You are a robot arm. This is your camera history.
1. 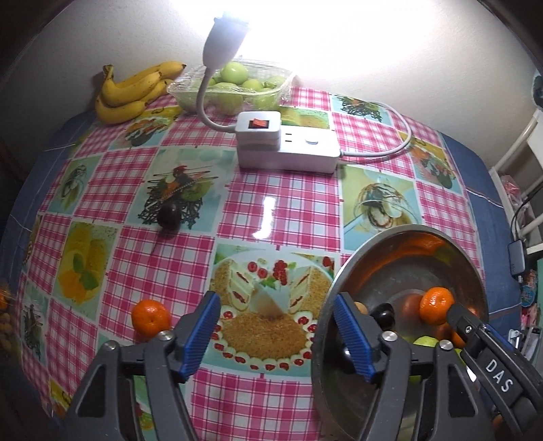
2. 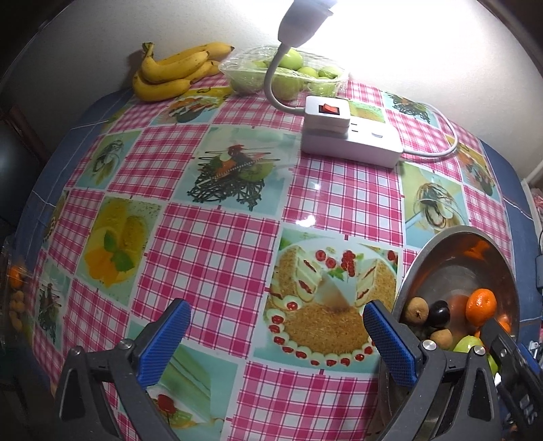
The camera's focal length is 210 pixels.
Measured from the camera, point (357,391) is 130 mm away.
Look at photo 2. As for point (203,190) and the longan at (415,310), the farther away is point (203,190).
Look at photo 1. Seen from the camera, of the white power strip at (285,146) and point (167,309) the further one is the white power strip at (285,146).
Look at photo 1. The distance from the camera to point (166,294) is 172 mm.
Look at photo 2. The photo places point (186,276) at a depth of 171 mm.
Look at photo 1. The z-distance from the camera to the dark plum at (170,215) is 183 mm.
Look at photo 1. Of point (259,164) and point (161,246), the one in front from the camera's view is point (161,246).
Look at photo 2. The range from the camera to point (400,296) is 128 mm.
